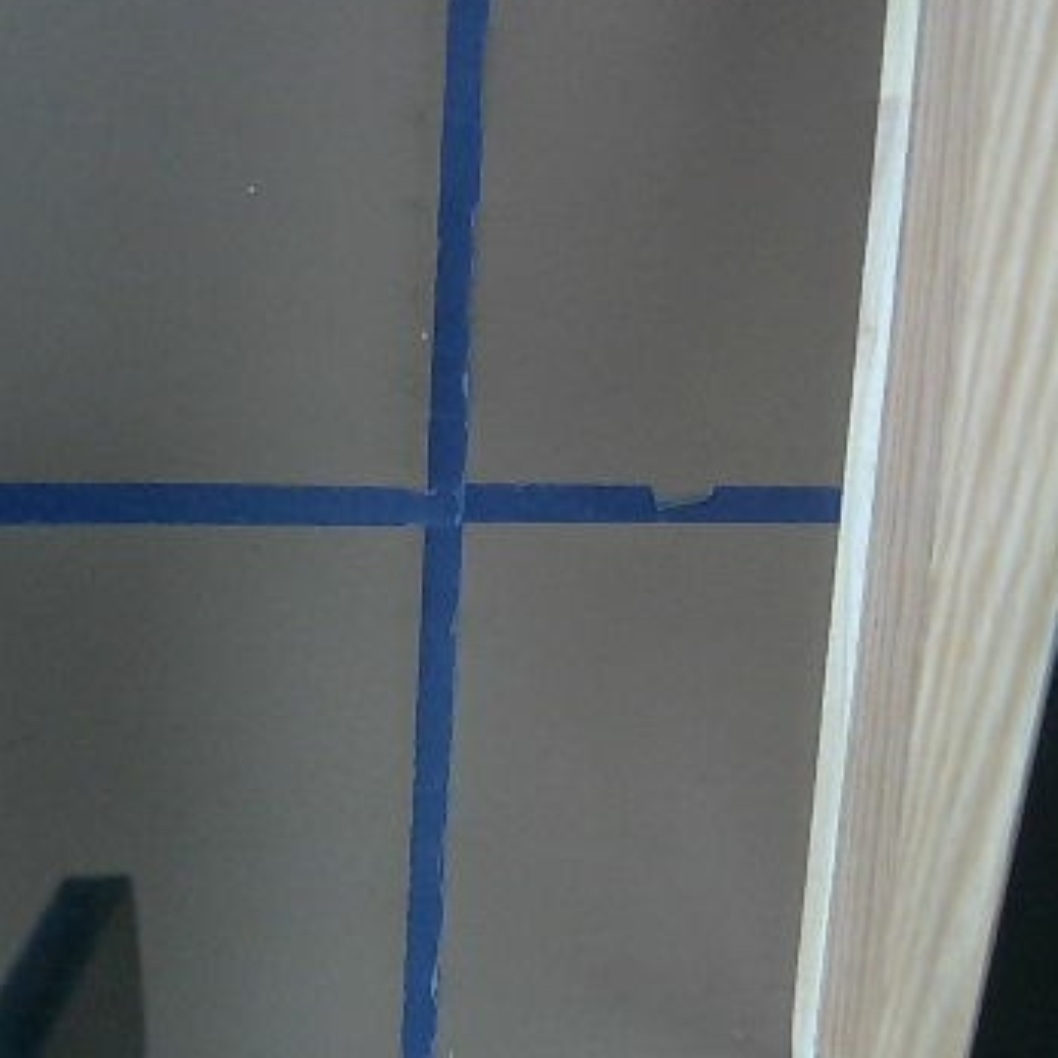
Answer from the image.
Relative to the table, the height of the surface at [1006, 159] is 14.2 centimeters.
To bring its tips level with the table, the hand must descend 19.8 centimeters.
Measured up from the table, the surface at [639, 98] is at 0.0 centimeters.
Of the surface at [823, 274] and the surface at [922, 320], the surface at [823, 274] is lower.
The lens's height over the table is 33.9 centimeters.
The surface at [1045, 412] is 16.1 centimeters above the table.
